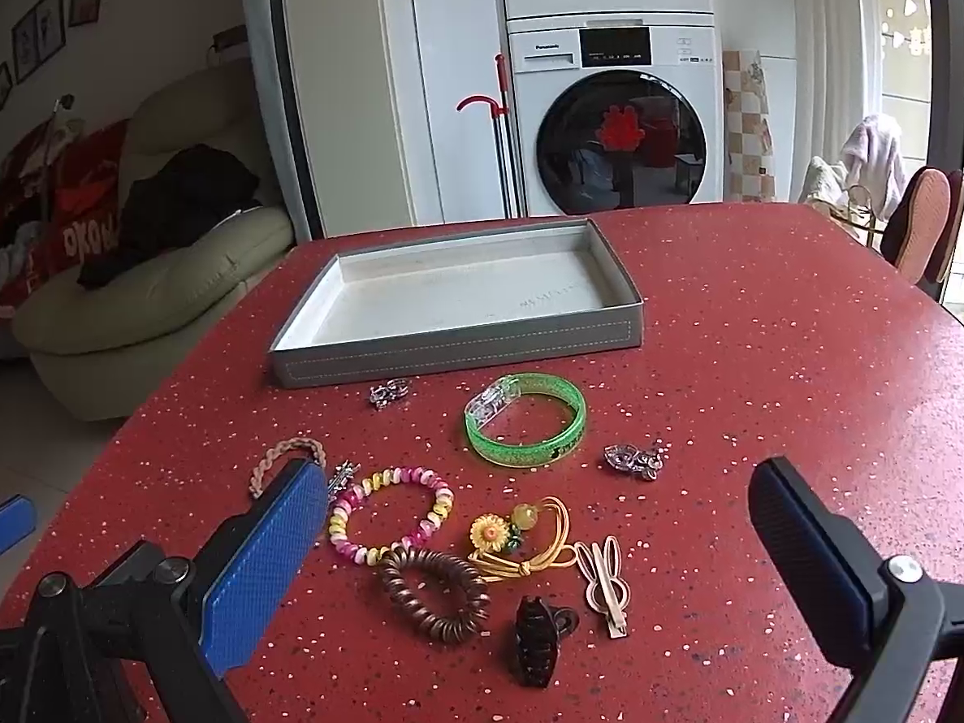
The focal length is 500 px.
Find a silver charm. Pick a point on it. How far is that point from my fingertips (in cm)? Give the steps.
Where the fingertips would meet: pixel (539, 458), depth ≈ 12.9 cm
Silver charm: pixel (623, 456), depth ≈ 27.2 cm
Forward = object depth − fingertip depth = 27.2 − 12.9 = 14.3 cm
Right of the fingertips ≈ 4.8 cm
Down from the fingertips ≈ 4.0 cm
Straight-line distance = √(forward² + right² + down²) = √(14.3² + 4.8² + 4.0²) = 15.6 cm
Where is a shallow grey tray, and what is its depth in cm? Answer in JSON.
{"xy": [546, 288], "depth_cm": 47.6}
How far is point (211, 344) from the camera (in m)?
0.463
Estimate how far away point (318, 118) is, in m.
1.094
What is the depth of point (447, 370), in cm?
37.2
